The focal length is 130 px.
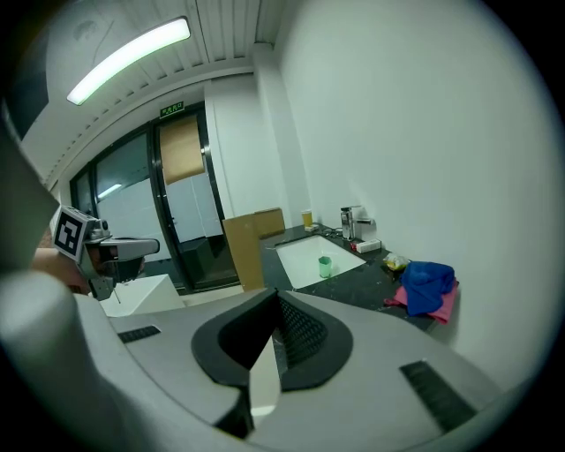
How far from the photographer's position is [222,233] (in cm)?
167.5

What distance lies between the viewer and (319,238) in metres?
0.789

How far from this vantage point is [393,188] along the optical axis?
1.295 feet

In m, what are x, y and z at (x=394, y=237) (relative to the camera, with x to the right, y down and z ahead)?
(0.456, 0.047, 0.432)

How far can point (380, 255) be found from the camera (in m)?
0.440

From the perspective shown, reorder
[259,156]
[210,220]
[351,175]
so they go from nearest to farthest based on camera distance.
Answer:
[351,175] < [259,156] < [210,220]

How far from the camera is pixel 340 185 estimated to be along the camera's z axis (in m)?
0.697

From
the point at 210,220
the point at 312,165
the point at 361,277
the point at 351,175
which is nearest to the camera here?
the point at 361,277

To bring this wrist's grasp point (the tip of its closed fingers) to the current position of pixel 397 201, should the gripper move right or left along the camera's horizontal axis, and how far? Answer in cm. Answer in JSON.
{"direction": "right", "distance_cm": 44.0}

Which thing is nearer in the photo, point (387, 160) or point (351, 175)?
point (387, 160)

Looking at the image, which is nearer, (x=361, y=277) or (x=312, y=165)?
(x=361, y=277)

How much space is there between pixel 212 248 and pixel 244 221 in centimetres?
76.1

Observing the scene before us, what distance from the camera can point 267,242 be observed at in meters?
0.867

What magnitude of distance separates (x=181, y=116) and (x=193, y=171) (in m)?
0.869

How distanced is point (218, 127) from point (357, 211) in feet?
4.907

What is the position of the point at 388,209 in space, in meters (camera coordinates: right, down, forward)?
(0.430, -0.061, 0.435)

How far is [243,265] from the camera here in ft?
4.643

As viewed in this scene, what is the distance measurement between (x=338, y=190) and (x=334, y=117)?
40.0 centimetres

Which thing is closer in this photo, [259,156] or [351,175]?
[351,175]

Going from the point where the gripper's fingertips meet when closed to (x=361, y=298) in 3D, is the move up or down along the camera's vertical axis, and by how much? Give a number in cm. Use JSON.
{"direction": "down", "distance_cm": 13.8}

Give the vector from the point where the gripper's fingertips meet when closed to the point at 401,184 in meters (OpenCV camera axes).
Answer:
(0.434, -0.194, 0.253)

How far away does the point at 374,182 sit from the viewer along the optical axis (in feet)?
1.544

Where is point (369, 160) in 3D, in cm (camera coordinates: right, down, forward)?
(37.5, -27.1, 46.1)

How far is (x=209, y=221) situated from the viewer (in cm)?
160.9

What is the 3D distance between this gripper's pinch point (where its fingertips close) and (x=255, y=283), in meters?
1.543

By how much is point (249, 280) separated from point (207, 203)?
1084mm

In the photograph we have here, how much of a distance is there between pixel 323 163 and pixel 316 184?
180 mm
